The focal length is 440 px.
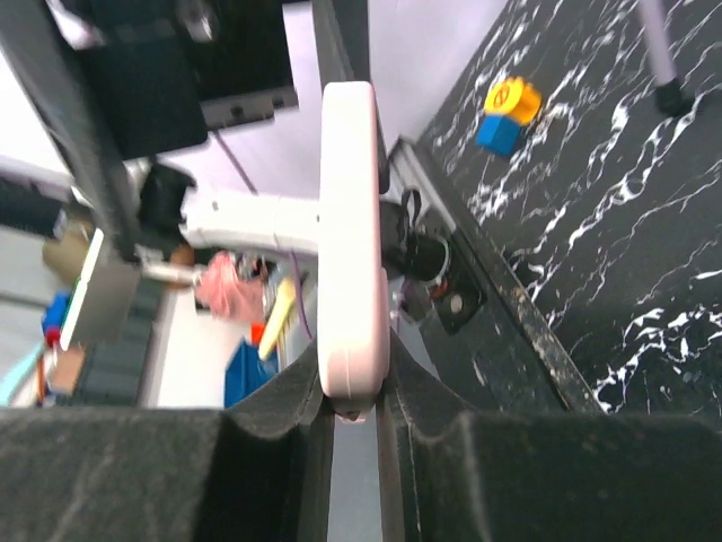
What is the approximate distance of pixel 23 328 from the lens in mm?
2614

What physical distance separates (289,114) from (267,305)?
55.1cm

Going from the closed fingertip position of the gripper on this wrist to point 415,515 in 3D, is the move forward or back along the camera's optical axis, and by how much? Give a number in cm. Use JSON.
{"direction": "back", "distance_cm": 9.1}

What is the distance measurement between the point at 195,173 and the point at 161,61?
0.624 metres

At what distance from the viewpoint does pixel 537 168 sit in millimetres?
485

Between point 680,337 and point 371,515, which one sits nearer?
point 680,337

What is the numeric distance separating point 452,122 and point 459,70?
0.103 metres

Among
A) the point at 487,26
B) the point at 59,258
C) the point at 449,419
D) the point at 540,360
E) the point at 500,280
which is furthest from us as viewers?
the point at 59,258

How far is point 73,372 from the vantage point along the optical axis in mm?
2181

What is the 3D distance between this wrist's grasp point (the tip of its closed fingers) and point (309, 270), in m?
0.886

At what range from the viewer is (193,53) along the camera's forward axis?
0.189 metres

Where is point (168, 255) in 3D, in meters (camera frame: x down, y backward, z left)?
(-0.023, -0.519, 0.227)

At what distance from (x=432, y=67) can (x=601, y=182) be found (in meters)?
0.409

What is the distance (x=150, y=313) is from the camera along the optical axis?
8.745 ft

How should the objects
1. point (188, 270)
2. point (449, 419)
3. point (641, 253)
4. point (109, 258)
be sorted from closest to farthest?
point (449, 419) < point (641, 253) < point (109, 258) < point (188, 270)

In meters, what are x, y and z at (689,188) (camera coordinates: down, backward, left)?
(-0.068, -0.338, -0.254)

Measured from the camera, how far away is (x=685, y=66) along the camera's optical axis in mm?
369

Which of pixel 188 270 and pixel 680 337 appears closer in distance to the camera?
pixel 680 337

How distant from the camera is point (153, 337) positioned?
8.623 ft

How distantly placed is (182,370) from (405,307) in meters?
2.265

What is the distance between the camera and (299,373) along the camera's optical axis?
0.100 m

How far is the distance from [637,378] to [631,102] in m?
0.252

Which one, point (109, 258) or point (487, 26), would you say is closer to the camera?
point (487, 26)

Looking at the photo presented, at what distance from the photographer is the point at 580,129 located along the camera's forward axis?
0.447 m

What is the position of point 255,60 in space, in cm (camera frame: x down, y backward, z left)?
(-9.9, -20.3, 4.9)

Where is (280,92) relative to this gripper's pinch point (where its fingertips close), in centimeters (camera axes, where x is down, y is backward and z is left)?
(-10.8, -6.4, 3.8)

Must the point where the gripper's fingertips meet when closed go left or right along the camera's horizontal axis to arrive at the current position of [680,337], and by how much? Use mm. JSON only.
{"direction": "right", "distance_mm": 232}
